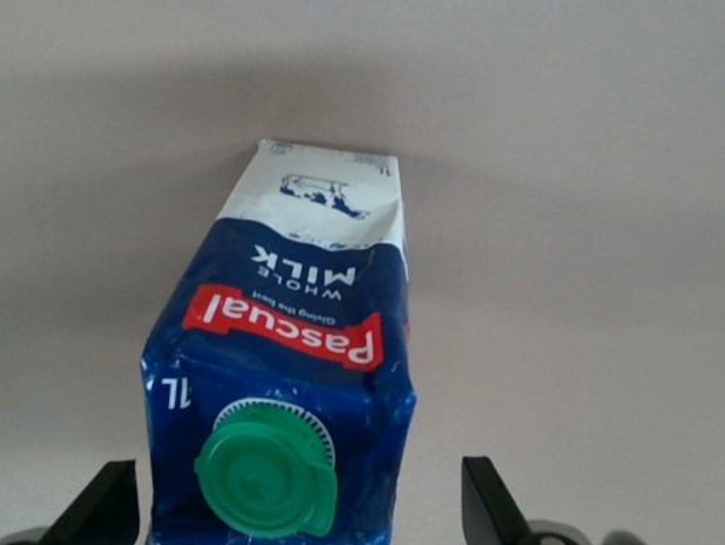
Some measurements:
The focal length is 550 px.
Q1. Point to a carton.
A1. x=283, y=394

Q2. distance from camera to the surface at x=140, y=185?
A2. roughly 30.3 cm

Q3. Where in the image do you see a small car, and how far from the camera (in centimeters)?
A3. This image doesn't seem to have a small car in it.

